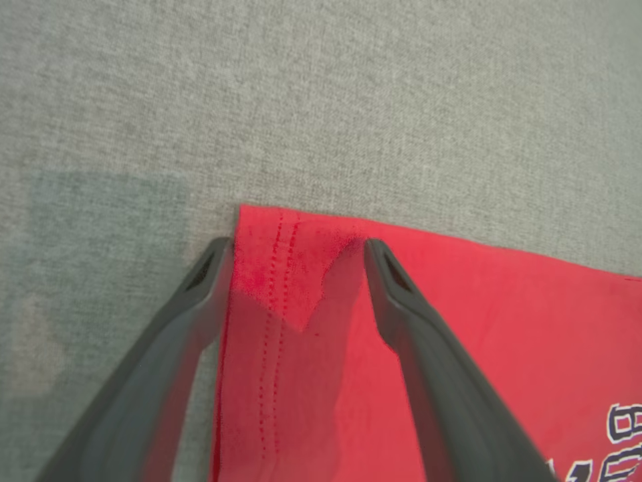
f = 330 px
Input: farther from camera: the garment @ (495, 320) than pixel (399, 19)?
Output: Yes.
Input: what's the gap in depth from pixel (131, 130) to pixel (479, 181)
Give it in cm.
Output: Roughly 6.1 centimetres farther from the camera.
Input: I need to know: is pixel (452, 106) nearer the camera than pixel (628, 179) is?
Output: Yes.
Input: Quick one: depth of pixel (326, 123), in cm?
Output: Estimated at 10.9 centimetres.
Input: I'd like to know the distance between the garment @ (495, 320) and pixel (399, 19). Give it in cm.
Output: About 13.3 centimetres, straight-line.
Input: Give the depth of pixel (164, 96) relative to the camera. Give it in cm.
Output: Approximately 8.6 centimetres.
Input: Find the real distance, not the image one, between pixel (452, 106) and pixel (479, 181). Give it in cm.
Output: Roughly 3.3 centimetres.
